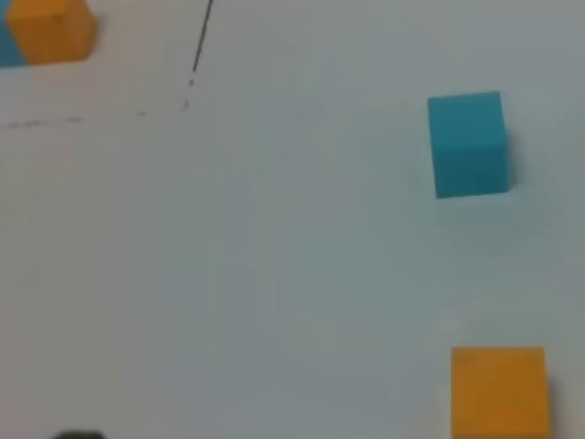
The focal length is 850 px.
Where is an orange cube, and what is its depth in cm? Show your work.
Position in the image: (500, 385)
Edges: (451, 408), (548, 408)
Size in pixels = 548 - 451 = 97 px
Real size ≈ 3.9 cm
Distance = focal length × real size / size in pixels = 850 × 3.9 / 97 = 34.2 cm
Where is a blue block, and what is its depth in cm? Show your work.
Position in the image: (468, 137)
Edges: (465, 96), (474, 195)
Size in pixels = √((474 - 465)² + (195 - 96)²) = 99 px
Real size ≈ 5.4 cm
Distance = focal length × real size / size in pixels = 850 × 5.4 / 99 = 46.4 cm
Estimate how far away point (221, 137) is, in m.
0.510
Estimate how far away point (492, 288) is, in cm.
42.9
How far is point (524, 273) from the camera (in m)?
0.434
